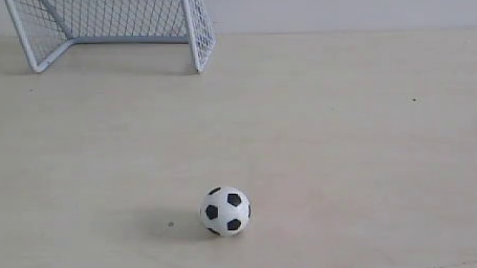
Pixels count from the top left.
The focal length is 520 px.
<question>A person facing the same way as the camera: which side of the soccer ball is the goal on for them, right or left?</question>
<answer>left</answer>
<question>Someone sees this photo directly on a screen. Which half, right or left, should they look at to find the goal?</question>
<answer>left</answer>
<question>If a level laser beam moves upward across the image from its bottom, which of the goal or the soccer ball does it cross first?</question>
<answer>the soccer ball</answer>
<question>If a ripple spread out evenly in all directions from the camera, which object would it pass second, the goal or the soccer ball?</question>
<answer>the goal</answer>
